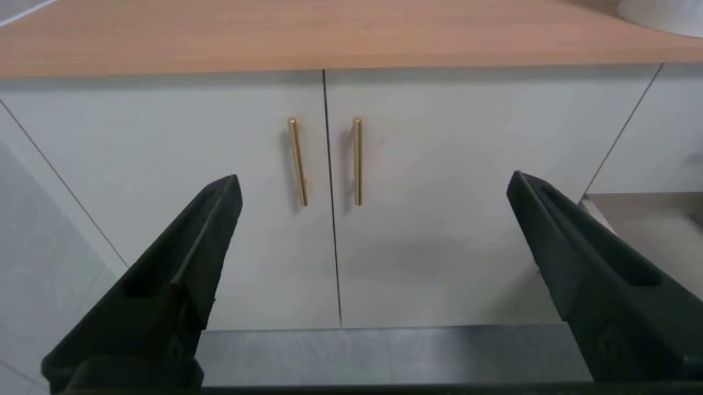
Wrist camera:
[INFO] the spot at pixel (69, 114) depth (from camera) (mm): 449
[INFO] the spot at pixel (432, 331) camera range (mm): 1009
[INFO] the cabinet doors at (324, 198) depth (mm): 574
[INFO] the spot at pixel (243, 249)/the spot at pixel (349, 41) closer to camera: spot at pixel (349, 41)
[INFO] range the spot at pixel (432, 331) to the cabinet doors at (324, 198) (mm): 638
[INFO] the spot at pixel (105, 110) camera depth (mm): 445
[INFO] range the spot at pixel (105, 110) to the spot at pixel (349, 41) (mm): 320
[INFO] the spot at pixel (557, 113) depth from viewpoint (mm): 471
